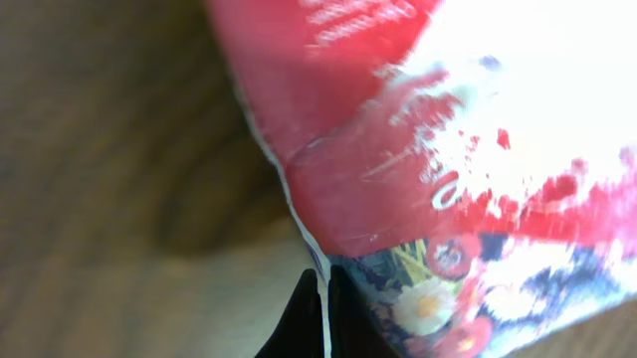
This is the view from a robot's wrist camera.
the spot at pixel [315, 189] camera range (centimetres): 8.5
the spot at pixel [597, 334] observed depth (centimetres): 14.6
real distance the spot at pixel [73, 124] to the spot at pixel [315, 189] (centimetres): 9.8
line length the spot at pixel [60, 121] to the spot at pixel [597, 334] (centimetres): 24.2
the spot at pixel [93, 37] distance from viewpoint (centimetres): 11.8
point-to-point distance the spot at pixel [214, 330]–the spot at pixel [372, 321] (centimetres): 8.5
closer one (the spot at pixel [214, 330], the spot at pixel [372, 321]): spot at pixel [372, 321]
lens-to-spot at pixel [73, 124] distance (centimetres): 11.8
